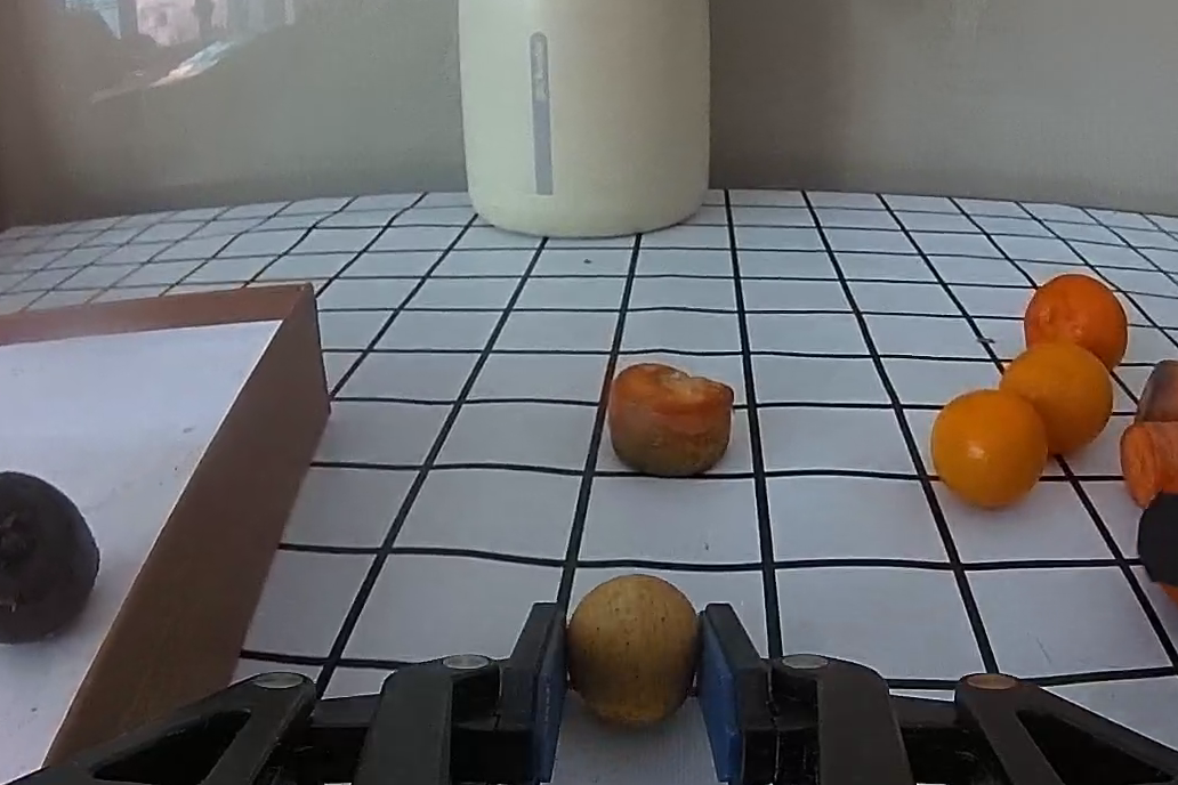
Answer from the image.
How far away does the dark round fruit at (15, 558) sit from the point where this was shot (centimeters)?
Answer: ~15.8 centimeters
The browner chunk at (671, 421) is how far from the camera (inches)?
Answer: ~9.0 inches
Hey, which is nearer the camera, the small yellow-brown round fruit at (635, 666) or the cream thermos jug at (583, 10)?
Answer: the small yellow-brown round fruit
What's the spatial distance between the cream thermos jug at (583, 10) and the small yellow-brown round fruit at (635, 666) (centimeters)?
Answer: ~33.2 centimeters
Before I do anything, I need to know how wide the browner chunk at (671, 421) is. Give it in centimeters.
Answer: ~3.4 centimeters
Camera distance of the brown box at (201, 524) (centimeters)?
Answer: ~15.6 centimeters
